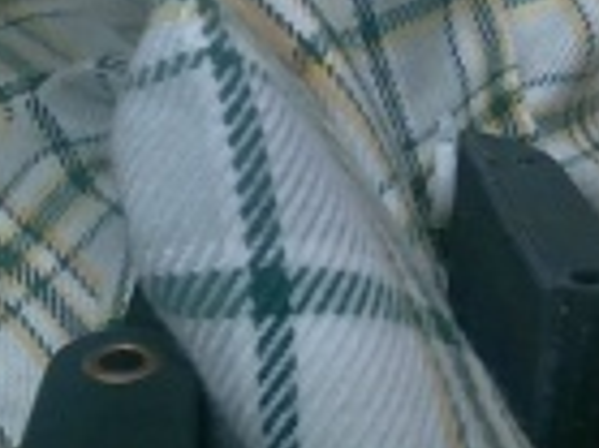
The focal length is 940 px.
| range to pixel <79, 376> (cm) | 7 |
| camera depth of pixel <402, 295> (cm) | 8 |
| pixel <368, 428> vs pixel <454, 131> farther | pixel <454, 131> |
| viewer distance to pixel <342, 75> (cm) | 9 |
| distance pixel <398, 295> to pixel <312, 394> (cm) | 1 |
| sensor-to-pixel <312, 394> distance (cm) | 7 |
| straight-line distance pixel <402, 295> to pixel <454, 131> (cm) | 4 |
